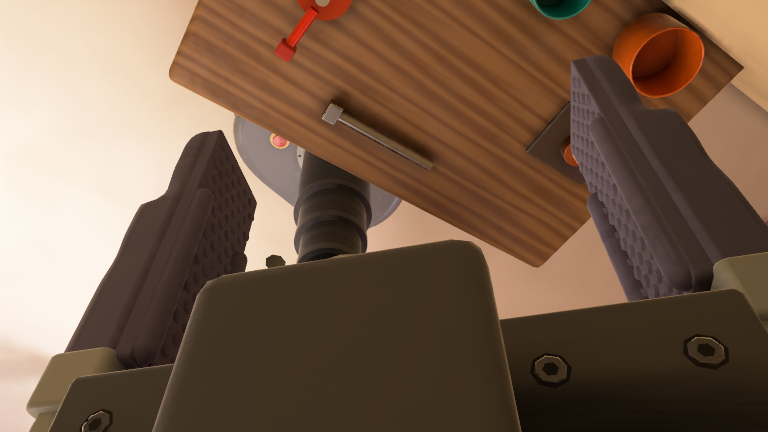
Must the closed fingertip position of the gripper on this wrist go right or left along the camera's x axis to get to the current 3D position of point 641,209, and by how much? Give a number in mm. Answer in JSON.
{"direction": "right", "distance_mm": 42}

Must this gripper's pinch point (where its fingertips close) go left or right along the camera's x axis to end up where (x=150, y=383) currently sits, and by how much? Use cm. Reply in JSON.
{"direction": "left", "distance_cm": 3.8}

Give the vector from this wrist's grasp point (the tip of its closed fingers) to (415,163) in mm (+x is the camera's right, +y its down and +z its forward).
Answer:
(40, -51, 612)

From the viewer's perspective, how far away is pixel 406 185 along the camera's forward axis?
810 millimetres

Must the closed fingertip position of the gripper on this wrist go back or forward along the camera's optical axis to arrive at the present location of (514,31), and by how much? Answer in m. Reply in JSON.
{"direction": "forward", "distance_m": 0.528}

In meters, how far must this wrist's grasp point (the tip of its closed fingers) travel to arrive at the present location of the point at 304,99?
0.59

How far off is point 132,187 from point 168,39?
50.2cm

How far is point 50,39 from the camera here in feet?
4.71

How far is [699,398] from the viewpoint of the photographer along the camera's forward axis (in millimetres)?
61

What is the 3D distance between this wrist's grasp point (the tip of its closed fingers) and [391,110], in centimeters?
59.6

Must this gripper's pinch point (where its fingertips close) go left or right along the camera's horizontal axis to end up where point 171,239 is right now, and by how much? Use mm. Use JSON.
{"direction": "left", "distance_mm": 51}

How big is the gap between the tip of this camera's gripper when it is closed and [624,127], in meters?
0.06

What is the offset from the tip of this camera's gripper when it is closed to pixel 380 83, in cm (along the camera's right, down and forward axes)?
(-0.9, -15.0, 56.1)

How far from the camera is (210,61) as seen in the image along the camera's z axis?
693 mm

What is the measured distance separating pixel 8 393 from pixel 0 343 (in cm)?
31.0

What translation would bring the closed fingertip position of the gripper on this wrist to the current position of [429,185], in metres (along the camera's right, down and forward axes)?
(0.063, -0.023, 0.655)

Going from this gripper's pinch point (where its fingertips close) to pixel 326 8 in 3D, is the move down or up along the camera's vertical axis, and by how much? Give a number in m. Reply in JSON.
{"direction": "up", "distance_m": 0.217}

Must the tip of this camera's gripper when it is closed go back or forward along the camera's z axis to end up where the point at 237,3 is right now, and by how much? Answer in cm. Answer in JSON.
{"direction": "forward", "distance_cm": 49.7}

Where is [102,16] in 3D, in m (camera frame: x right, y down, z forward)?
(-0.718, -0.509, 1.407)

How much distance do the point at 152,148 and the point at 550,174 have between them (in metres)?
1.25
